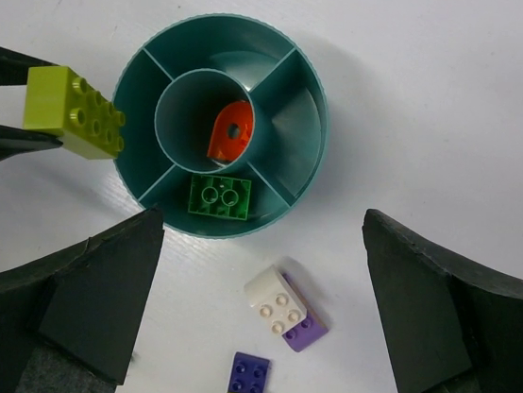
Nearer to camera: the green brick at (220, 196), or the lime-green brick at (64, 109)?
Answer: lime-green brick
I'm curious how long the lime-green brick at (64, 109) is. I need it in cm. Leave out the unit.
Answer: 5.6
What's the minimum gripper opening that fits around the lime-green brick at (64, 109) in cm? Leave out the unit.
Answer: 3.1
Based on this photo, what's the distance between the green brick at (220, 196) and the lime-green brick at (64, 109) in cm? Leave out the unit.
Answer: 14.2
